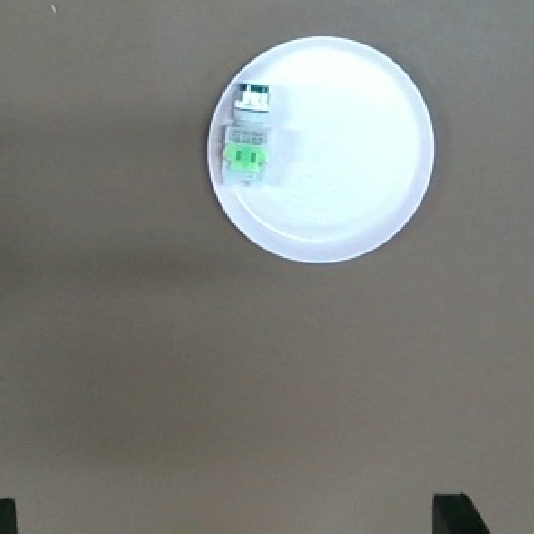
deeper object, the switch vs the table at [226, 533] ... the table
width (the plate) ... 18.7 centimeters
